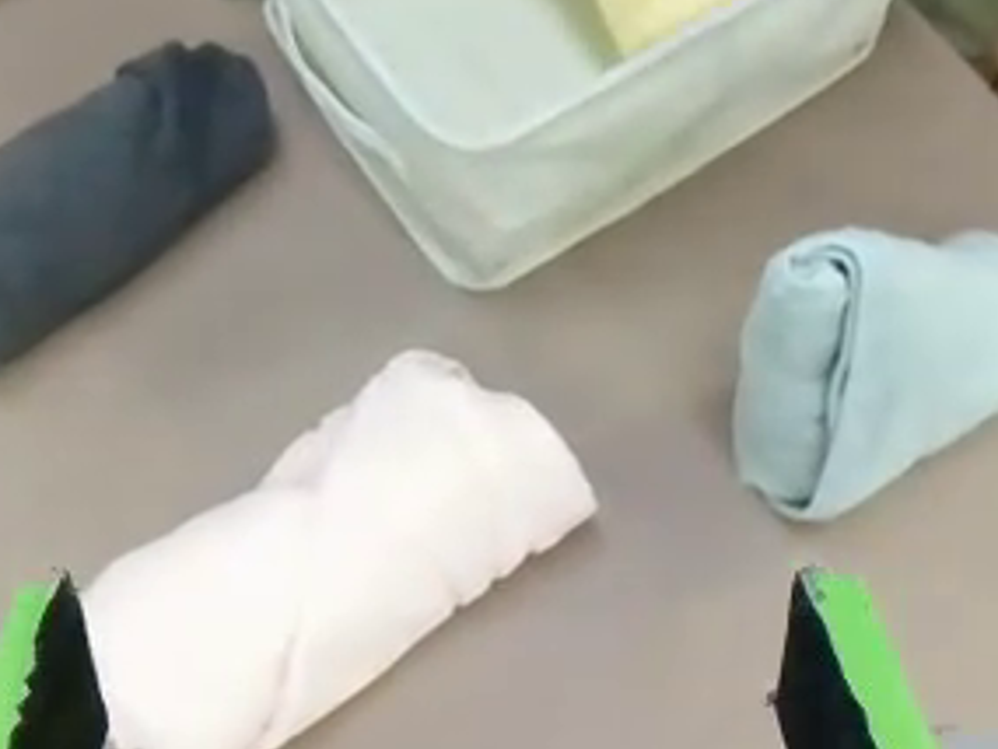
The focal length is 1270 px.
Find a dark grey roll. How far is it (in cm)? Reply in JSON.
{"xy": [96, 187], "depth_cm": 58.4}
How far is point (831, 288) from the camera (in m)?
0.420
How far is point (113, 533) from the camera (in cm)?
58.4
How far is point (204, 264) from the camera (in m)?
0.644
